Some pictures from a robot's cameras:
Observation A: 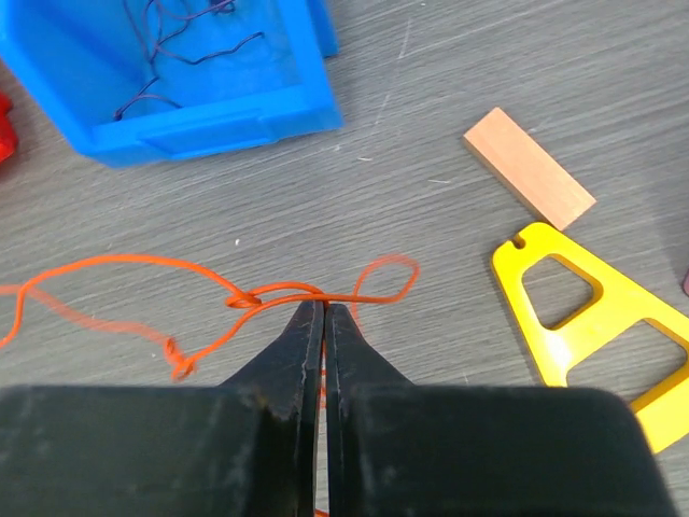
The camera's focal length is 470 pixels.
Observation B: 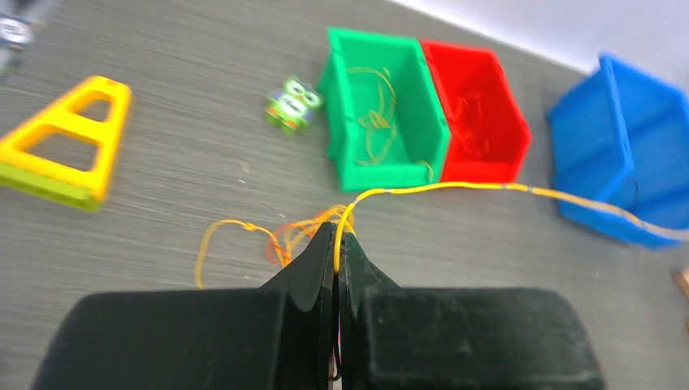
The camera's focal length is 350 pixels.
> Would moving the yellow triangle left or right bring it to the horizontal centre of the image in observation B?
right
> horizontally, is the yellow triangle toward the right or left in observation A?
right
